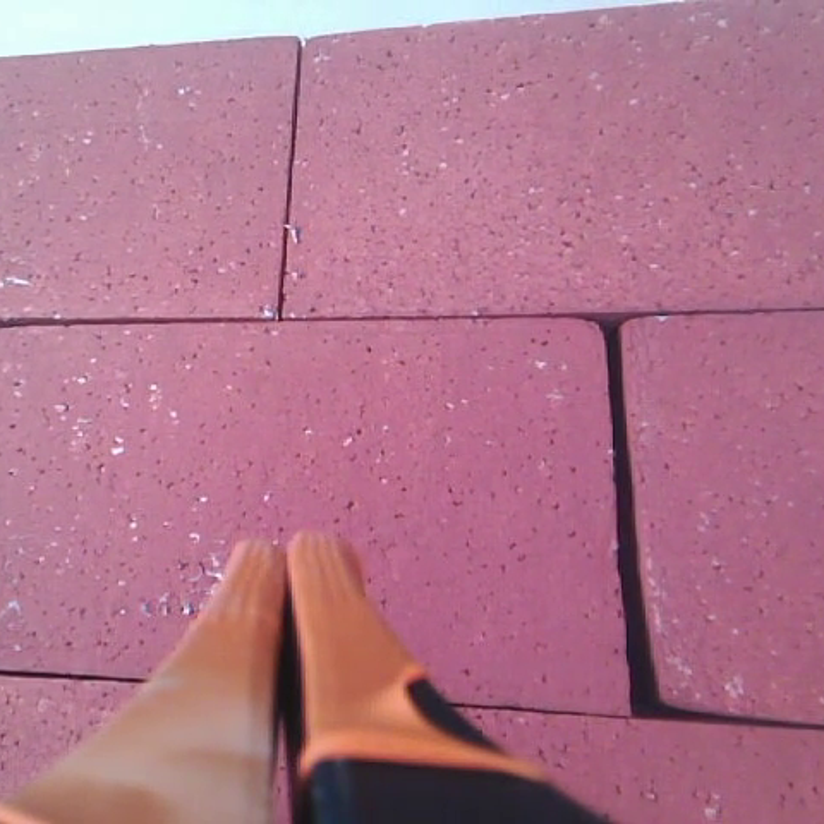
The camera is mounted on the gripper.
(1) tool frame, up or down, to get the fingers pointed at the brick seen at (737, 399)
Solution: Down
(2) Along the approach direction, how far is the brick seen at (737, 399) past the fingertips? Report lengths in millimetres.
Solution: 132 millimetres
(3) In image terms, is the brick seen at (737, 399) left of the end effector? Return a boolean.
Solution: False
